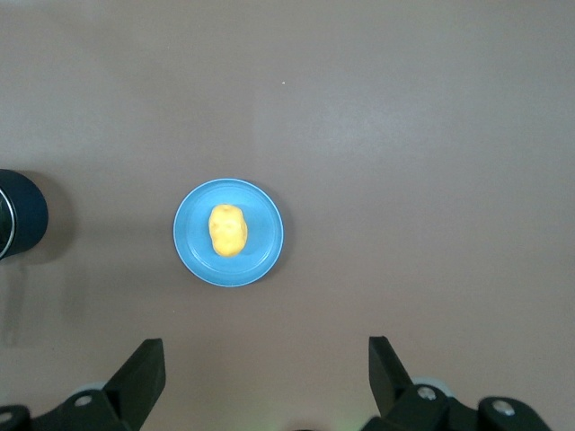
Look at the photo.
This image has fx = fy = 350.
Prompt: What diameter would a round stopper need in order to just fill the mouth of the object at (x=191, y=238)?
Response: approximately 183 mm

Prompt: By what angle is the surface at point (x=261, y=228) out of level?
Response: approximately 5°

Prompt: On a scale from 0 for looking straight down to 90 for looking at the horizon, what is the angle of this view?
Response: approximately 8°

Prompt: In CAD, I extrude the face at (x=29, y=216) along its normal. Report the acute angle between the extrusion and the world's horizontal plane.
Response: approximately 2°

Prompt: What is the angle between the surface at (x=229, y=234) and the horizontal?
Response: approximately 9°

